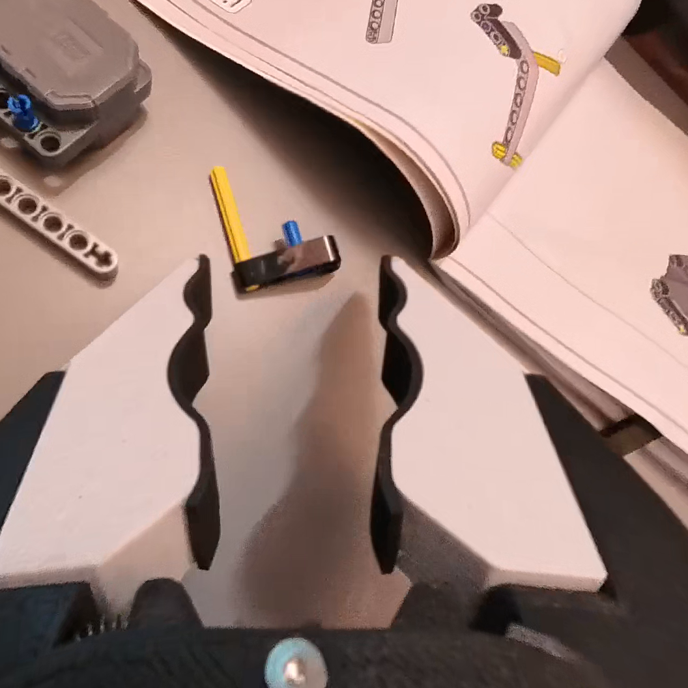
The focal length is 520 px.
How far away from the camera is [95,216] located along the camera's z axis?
141 mm

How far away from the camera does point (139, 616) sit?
5.7 cm

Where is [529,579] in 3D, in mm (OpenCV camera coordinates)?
(21, 27, 67)

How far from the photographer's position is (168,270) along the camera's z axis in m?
0.147

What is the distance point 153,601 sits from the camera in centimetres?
5.9

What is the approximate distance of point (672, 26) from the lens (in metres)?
0.218

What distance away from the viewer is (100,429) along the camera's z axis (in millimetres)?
78

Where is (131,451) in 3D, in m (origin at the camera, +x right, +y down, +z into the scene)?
(-0.032, 0.015, 0.075)

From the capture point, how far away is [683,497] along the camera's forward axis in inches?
8.09

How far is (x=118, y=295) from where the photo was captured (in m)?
0.141

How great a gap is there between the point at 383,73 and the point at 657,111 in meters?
0.141

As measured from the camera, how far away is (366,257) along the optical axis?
17.1 centimetres

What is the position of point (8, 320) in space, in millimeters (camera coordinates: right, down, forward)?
(-89, -7, 130)
